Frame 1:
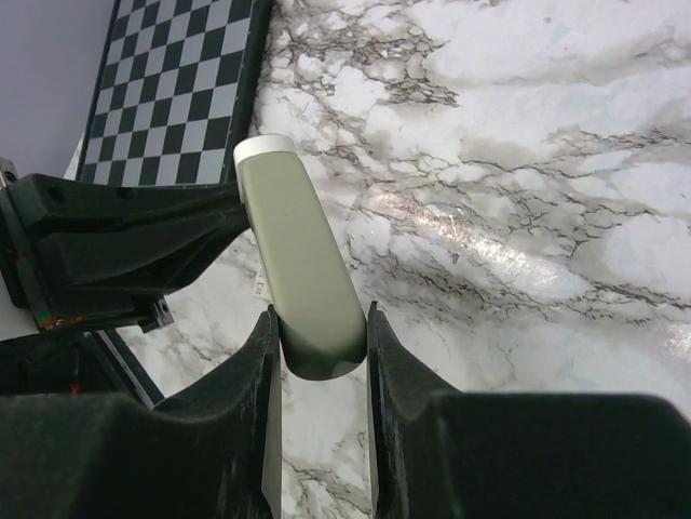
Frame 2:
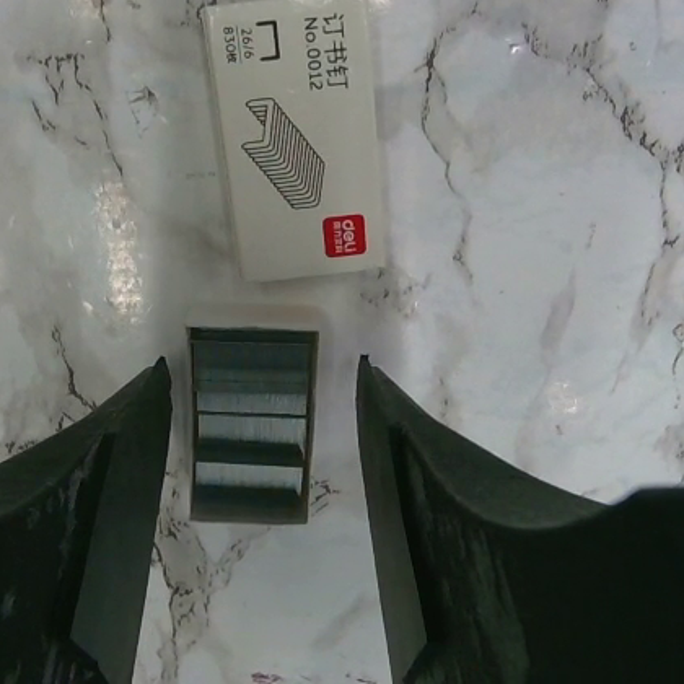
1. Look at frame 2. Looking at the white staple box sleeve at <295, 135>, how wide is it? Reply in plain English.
For the white staple box sleeve at <295, 135>, the width is 3.0 centimeters.
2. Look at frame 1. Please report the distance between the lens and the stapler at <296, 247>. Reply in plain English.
The photo places the stapler at <296, 247> at a depth of 15.6 centimeters.
